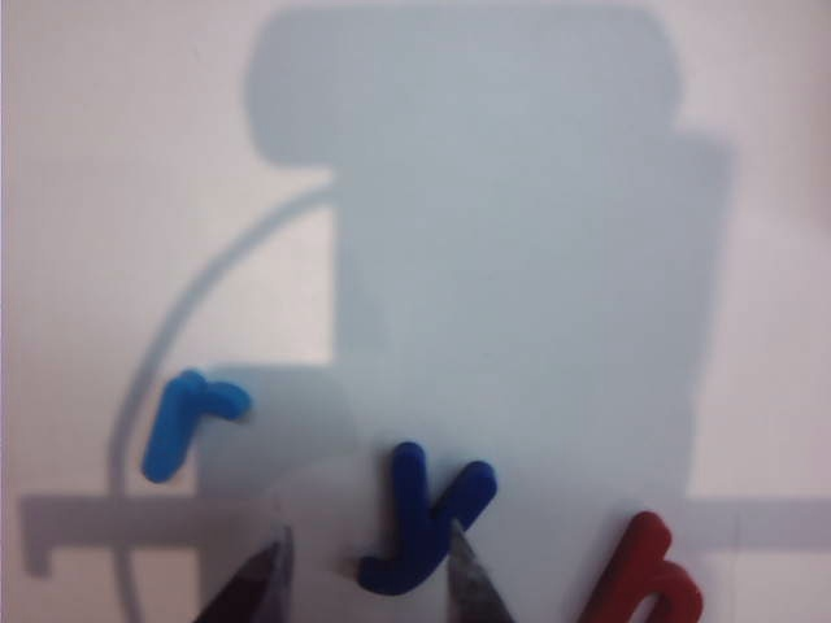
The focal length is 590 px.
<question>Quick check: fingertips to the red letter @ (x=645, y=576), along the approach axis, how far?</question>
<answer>0.015 m</answer>
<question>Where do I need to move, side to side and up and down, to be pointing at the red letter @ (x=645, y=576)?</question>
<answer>right by 0.055 m, down by 0.030 m</answer>
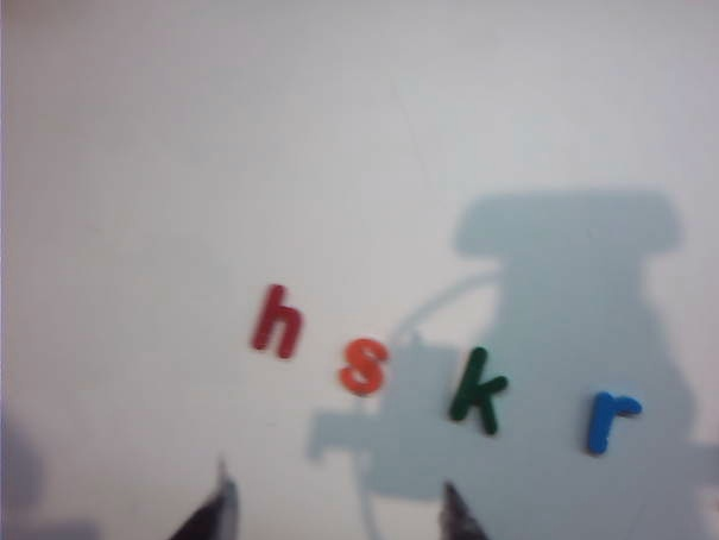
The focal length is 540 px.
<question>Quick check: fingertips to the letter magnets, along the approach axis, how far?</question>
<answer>0.124 m</answer>
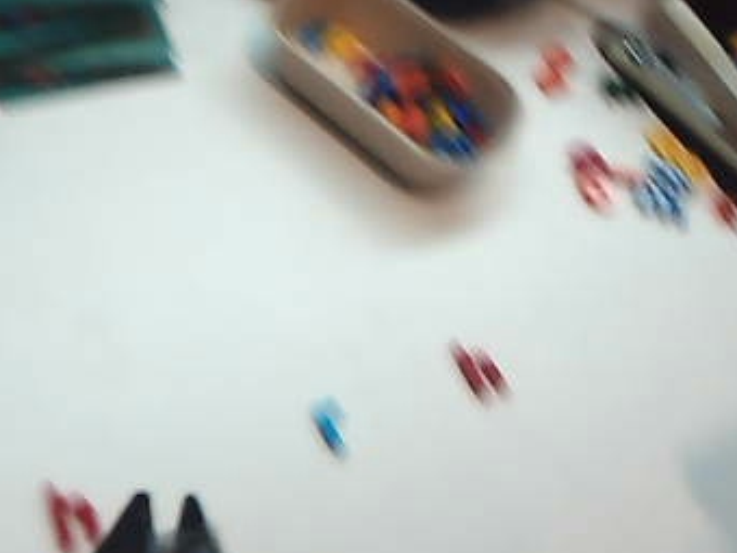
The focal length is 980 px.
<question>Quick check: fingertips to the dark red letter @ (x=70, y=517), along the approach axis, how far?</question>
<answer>0.267 m</answer>
